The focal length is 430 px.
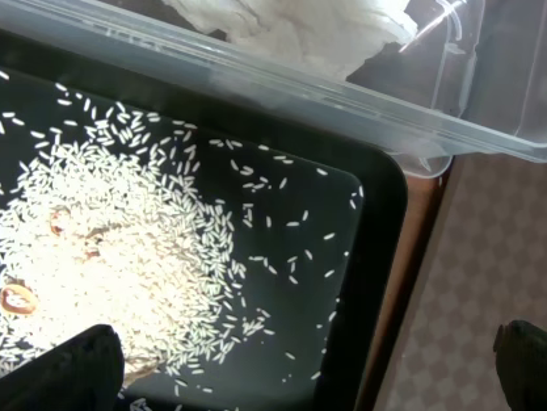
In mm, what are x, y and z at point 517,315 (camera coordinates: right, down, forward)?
(168, 76, 282)

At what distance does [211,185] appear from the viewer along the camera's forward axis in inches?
9.92

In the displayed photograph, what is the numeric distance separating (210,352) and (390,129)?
16.1 cm

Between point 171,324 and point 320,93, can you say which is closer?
point 320,93

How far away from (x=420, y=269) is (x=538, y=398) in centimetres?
20.7

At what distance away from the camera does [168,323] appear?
0.248 metres

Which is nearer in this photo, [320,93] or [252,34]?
[320,93]

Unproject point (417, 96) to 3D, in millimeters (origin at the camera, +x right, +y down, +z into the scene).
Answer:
(95, -72, 271)

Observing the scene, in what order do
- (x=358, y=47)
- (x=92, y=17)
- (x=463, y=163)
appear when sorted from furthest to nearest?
(x=463, y=163)
(x=358, y=47)
(x=92, y=17)

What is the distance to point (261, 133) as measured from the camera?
0.247 m

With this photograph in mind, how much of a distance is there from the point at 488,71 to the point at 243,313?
20.6cm

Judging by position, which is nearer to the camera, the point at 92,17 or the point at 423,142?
the point at 92,17

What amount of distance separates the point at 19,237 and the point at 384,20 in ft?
0.771

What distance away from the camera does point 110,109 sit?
0.244 meters

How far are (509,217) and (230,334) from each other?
201 mm

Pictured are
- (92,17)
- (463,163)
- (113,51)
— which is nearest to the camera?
(92,17)

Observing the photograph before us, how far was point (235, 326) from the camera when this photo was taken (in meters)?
0.254

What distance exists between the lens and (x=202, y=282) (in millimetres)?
251

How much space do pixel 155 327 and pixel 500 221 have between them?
23.1 cm

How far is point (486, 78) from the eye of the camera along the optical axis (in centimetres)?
24.7

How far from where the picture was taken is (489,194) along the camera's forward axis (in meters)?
0.279

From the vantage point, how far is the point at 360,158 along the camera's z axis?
0.800ft

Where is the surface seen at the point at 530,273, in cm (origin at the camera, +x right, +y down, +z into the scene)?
(17.9, 4.8, 28.4)
